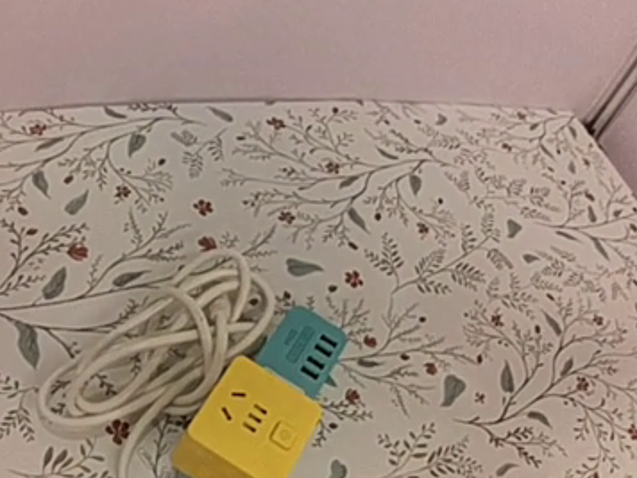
<question>Can you tell how far pixel (x=518, y=47) is from the camera? Give it in centimetres.</question>
<answer>70.8</answer>
<question>Can you tell how far pixel (x=101, y=307) is from the camera? Give it in centimetres.</question>
<answer>42.8</answer>
<question>Can you tell how far pixel (x=226, y=353) is from the camera? Give it in centimetres.</question>
<answer>39.5</answer>
<question>Can you tell how far pixel (x=18, y=119) is from the camera? Give it in centimetres.</question>
<answer>51.4</answer>
